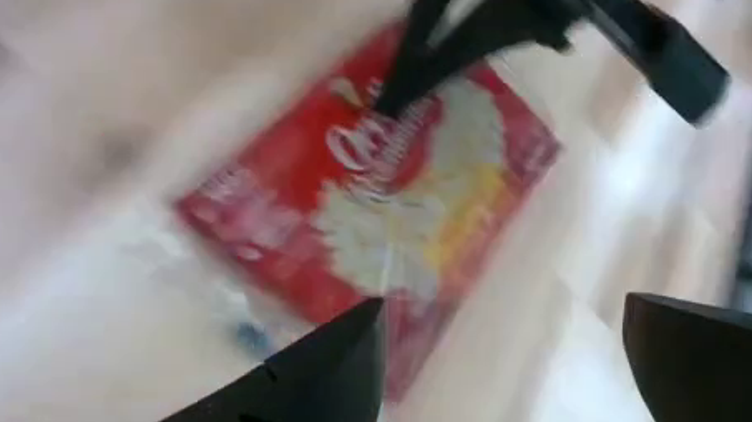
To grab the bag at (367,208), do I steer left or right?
Left!

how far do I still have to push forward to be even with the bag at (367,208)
11.4 centimeters.

